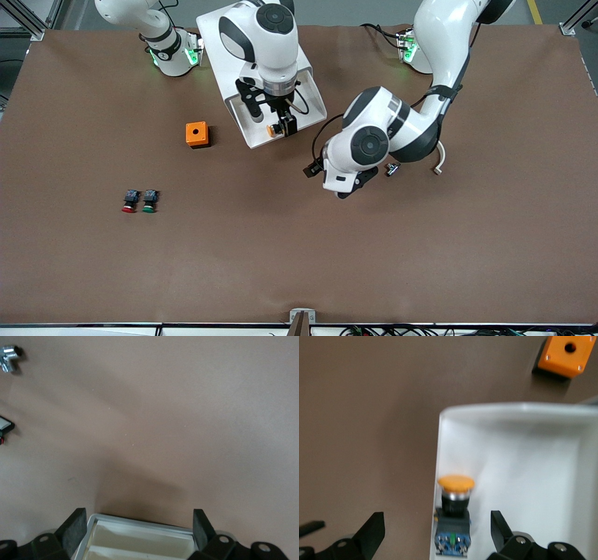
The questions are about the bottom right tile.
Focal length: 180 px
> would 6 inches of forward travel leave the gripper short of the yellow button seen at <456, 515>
Nope
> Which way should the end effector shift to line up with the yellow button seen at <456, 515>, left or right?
Aligning the TCP with the yellow button seen at <456, 515> requires a shift to the right.
